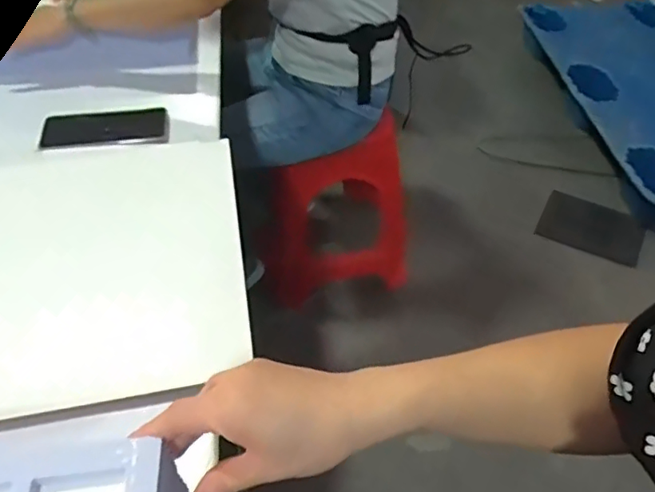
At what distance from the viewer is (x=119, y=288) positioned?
2.397ft

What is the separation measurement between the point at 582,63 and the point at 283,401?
1995 mm

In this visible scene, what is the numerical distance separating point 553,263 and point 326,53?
2.908ft

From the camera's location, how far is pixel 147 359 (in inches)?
27.94

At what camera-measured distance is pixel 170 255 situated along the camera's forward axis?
72.3cm

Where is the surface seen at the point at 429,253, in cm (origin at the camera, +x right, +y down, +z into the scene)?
(27.4, 2.0, 154.8)

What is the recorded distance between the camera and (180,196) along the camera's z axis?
724mm

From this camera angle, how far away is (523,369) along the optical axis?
0.369 metres

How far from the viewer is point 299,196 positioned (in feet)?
4.666

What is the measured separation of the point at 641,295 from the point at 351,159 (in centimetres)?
83.2

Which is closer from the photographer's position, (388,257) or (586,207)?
(388,257)

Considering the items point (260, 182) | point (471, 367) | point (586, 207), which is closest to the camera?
point (471, 367)

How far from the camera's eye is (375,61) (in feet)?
3.388

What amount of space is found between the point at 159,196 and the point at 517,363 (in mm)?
516

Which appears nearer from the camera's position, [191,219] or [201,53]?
[191,219]

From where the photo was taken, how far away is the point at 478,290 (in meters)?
1.543

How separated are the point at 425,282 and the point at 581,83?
947 millimetres

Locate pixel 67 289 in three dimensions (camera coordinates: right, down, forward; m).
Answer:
(-0.331, 0.055, 0.732)

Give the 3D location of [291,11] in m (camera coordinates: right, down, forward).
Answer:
(-0.061, -0.401, 0.985)

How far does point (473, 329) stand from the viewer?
1534 millimetres

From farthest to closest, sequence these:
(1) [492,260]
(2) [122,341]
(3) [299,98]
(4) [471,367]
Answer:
1. (1) [492,260]
2. (3) [299,98]
3. (2) [122,341]
4. (4) [471,367]

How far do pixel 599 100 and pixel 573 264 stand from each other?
2.141 feet

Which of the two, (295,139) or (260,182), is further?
(260,182)
